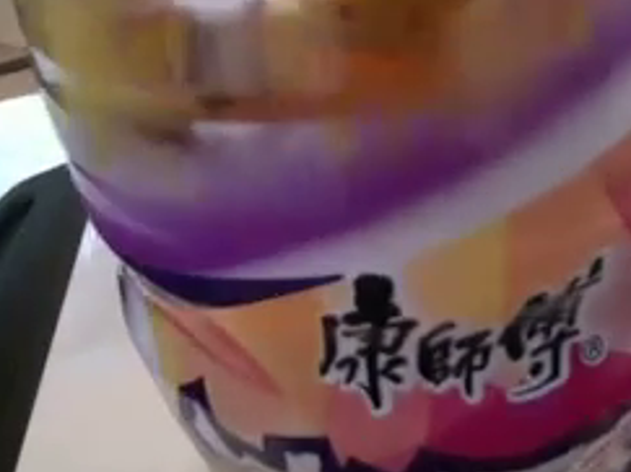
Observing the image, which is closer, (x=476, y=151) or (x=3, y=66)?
(x=476, y=151)

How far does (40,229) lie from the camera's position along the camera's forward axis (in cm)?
10.7

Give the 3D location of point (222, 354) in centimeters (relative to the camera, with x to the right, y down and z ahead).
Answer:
(-0.7, 0.9, 6.7)

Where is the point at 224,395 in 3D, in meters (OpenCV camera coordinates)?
(-0.007, 0.013, 0.070)

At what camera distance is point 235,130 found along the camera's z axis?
0.058 m

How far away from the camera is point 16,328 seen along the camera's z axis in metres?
0.099

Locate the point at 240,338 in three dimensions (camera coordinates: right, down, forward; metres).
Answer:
(-0.006, 0.008, 0.065)

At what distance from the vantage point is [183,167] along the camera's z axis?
2.39 inches

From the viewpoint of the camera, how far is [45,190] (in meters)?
0.113

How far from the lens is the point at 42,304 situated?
0.352 ft

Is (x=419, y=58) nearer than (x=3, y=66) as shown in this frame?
Yes

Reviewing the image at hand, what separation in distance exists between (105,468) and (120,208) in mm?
150

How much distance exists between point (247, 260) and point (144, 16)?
1.8cm

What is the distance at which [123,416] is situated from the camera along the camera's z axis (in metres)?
0.197

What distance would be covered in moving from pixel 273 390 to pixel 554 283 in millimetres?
23

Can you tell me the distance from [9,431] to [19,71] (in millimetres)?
442

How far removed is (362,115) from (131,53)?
1.8 cm

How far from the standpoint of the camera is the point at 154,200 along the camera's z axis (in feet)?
0.206

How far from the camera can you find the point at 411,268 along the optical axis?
61 mm

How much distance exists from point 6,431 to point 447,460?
0.169ft
